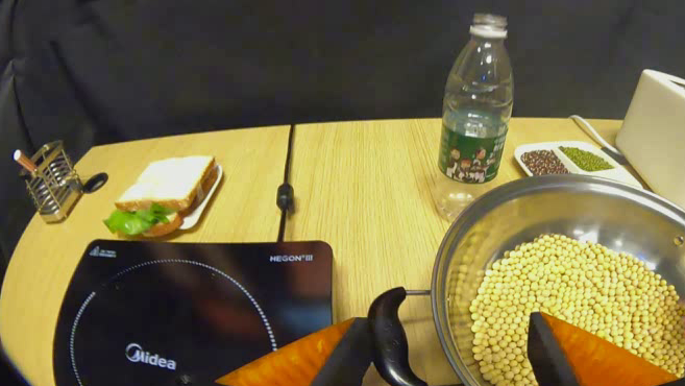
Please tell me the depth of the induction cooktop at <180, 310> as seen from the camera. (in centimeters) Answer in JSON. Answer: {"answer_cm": 21.6}
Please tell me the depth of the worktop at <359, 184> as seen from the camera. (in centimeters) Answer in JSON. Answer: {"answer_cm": 41.3}
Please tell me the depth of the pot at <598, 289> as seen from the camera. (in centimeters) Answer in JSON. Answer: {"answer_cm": 20.9}
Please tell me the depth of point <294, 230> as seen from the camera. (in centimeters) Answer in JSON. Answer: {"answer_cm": 35.5}
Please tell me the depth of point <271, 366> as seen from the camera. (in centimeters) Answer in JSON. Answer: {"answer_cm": 10.6}
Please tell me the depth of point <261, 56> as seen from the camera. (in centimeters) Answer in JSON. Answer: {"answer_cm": 48.9}
